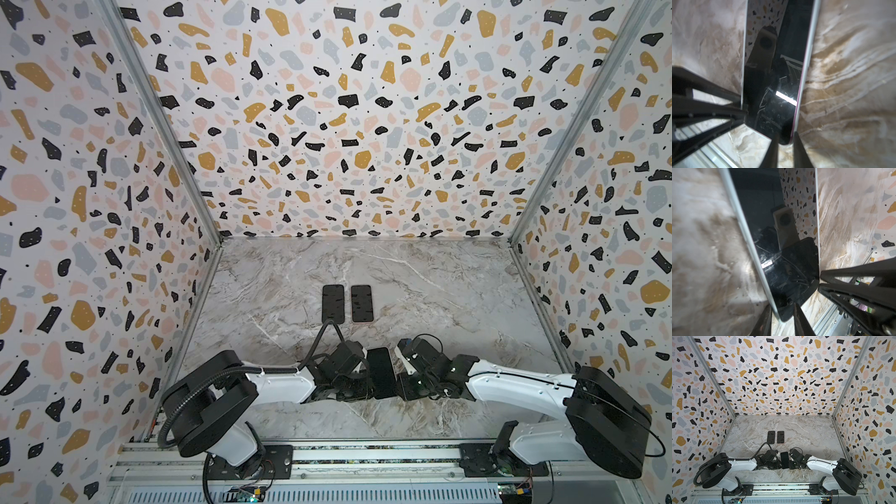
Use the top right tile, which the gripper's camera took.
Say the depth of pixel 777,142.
79mm
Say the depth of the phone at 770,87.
106mm
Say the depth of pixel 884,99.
71mm
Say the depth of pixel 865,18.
69mm
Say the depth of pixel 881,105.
72mm
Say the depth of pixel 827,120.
91mm
